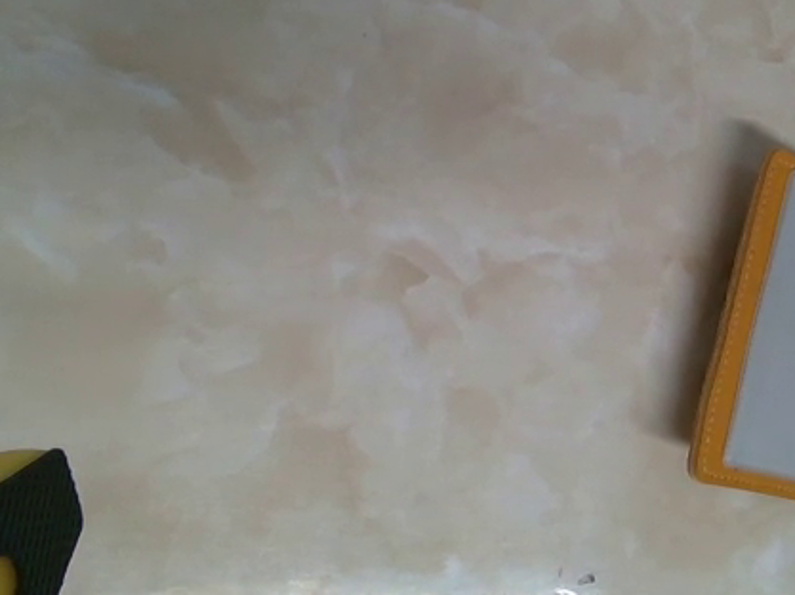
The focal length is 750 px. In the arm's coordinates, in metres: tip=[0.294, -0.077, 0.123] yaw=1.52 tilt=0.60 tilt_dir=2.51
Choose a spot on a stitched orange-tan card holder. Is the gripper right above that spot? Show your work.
Stitched orange-tan card holder: pixel (723, 384)
Where the gripper would land: (293, 363)
Gap right in the picture ≈ 0.125 m
Gap up in the picture ≈ -0.009 m
Picture right, in the arm's axes = (cos(yaw), sin(yaw)) = (cos(1.52), sin(1.52)) = (0.051, 0.999)
Picture up, in the arm's axes = (-sin(yaw), cos(yaw)) = (-0.999, 0.051)
Move = gap right × picture right + gap up × picture up = 0.125 × (0.051, 0.999) + (-0.009) × (-0.999, 0.051) = (0.015, 0.124) m
Target = tip + move = (0.294, -0.077) + (0.015, 0.124) = (0.309, 0.047) m
Length of the move = √(0.015² + 0.124²) = 0.125 m
Lined up (within 0.02 m)? 0.125 ≥ 0.02, so no
